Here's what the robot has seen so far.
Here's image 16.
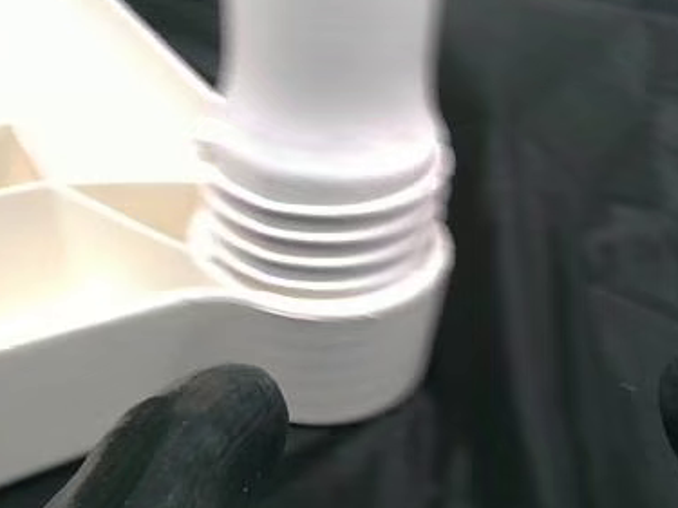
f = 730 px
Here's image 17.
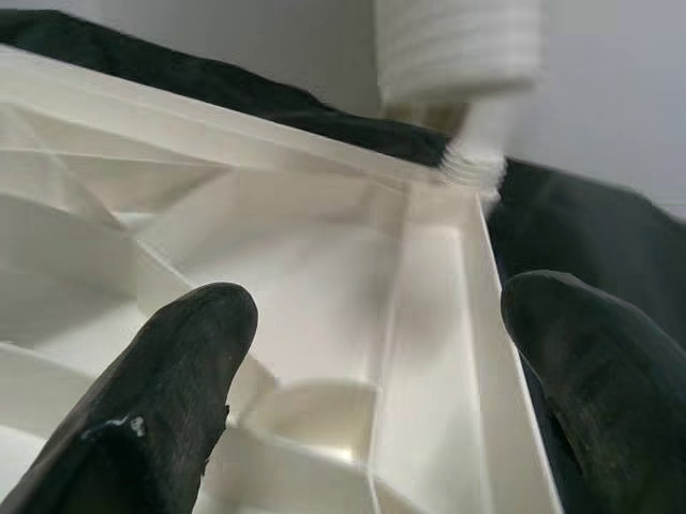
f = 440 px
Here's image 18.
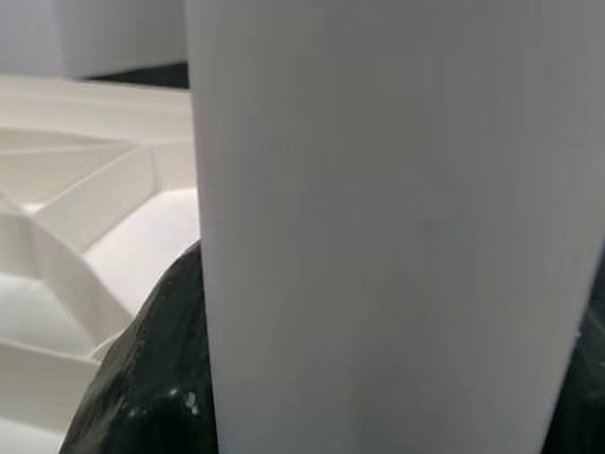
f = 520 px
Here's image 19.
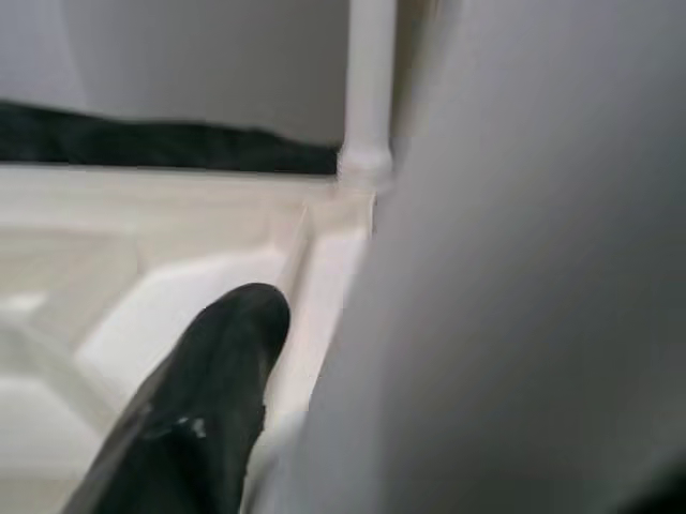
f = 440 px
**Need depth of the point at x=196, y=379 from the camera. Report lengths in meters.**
~0.063 m

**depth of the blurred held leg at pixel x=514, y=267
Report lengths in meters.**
~0.090 m

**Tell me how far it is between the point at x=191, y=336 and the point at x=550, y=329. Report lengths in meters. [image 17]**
~0.066 m

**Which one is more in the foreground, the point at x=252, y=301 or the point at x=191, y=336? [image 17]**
the point at x=191, y=336

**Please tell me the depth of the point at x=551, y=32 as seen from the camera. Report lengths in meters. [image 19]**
~0.119 m

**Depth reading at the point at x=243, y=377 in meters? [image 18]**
~0.057 m

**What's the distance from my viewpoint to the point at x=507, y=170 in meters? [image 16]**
~0.275 m

